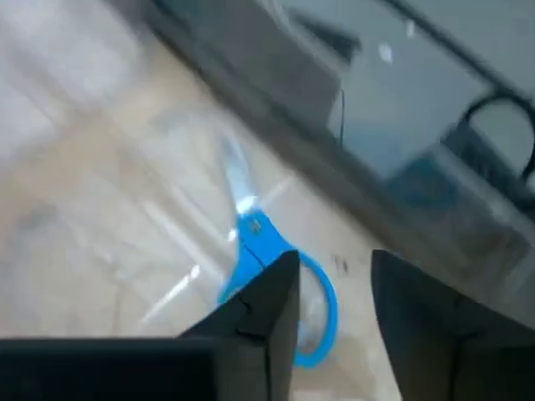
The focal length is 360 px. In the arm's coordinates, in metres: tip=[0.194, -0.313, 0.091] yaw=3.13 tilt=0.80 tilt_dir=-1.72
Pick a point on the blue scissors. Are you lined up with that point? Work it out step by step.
Blue scissors: pixel (258, 235)
Where the gripper would land if it went straight down: (297, 305)
Gap right in the image ≈ -0.022 m
Gap up in the image ≈ 0.034 m
Image right, in the arm's axes = (cos(yaw), sin(yaw)) = (cos(3.13), sin(3.13)) = (-1.000, 0.012)
Image up, in the arm's axes = (-sin(yaw), cos(yaw)) = (-0.012, -1.000)
Move = gap right · image right + gap up · image up = -0.022 · (-1.000, 0.012) + 0.034 · (-0.012, -1.000) = (0.022, -0.034) m
New position = tip + move = (0.194, -0.313) + (0.022, -0.034) = (0.216, -0.347) m
Distance to move = √(0.022² + (-0.034)²) = 0.040 m
Lined up (within 0.02 m)? 0.040 ≥ 0.02, so no
